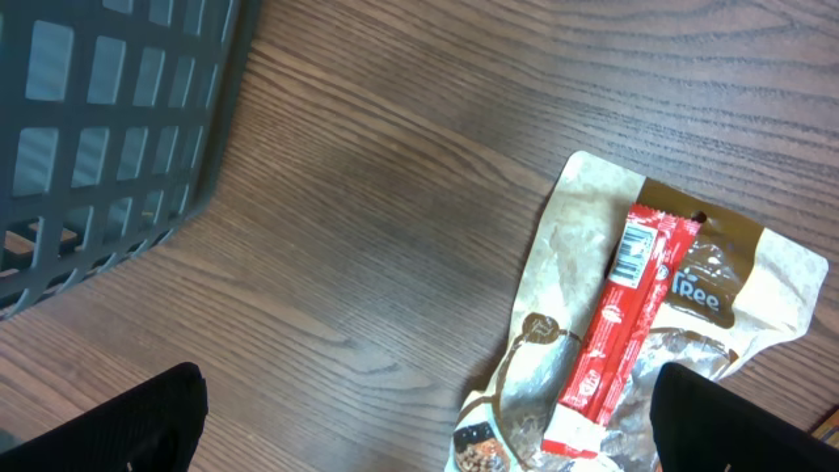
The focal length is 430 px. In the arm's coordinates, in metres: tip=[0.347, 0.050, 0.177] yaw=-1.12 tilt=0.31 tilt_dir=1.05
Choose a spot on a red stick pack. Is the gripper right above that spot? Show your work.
Red stick pack: at (660, 234)
Going straight down, the gripper lands at: (472, 234)
Error right in the image ≈ 0.097 m
Error up in the image ≈ 0.013 m
Image right, in the arm's axes = (cos(yaw), sin(yaw)) = (cos(-1.12), sin(-1.12)) = (0.436, -0.900)
Image up, in the arm's axes = (-sin(yaw), cos(yaw)) = (0.900, 0.436)
Move = error right × image right + error up × image up = 0.097 × (0.436, -0.900) + 0.013 × (0.900, 0.436) = (0.054, -0.082) m
New position = tip + move = (0.347, 0.050) + (0.054, -0.082) = (0.401, -0.032) m
Distance to move = √(0.054² + (-0.082)²) = 0.098 m
Lined up (within 0.02 m)? 0.098 ≥ 0.02, so no
